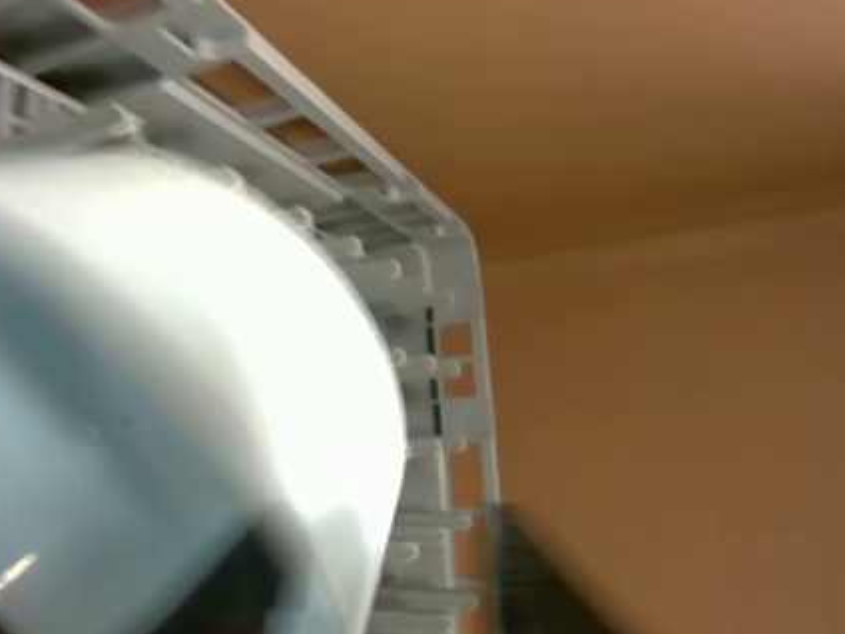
Lateral shift needed to align the end effector with the rack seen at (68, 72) in centimetres?
Answer: Left: 12.3 cm.
Up or down relative to the camera picture to get the arm pointing at the rack?
Answer: Up.
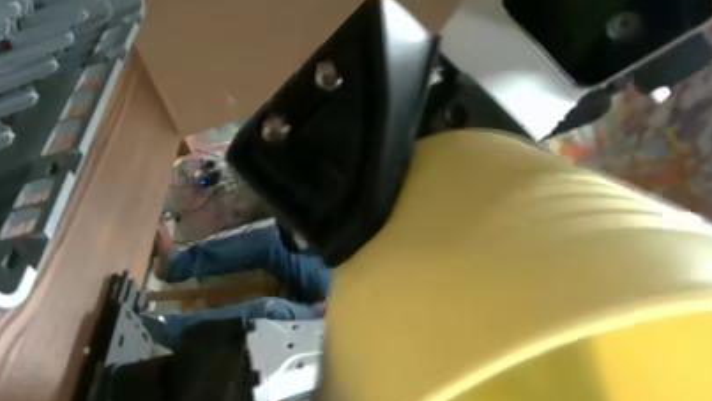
Lateral shift needed to align the end effector with the yellow cup in centimetres?
Answer: Right: 7.6 cm.
Up or down relative to the camera picture to get the arm pointing at the yellow cup?
Answer: Down.
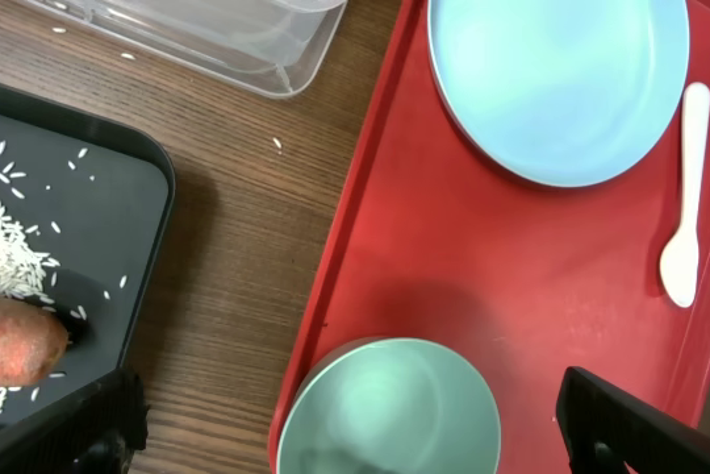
Lateral shift needed to align the end effector with the blue bowl seen at (562, 71) in centimetres?
Answer: Right: 13.7 cm.
Up or down relative to the camera picture to get the arm pointing at the green bowl seen at (393, 415)?
Answer: Down.
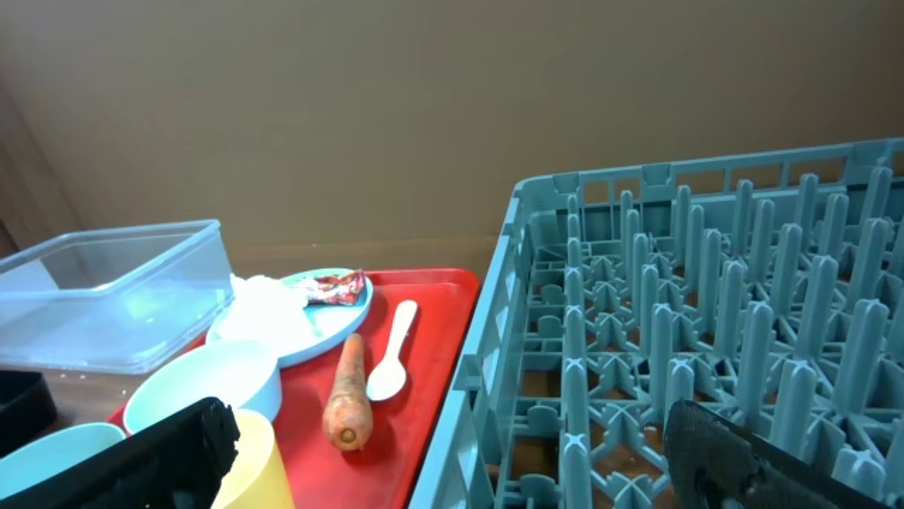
Lateral shift needed to align the end effector with the yellow cup in centimetres?
Answer: Left: 9.6 cm.
Up or down relative to the camera picture to get the arm pointing at the yellow cup?
Answer: Down.
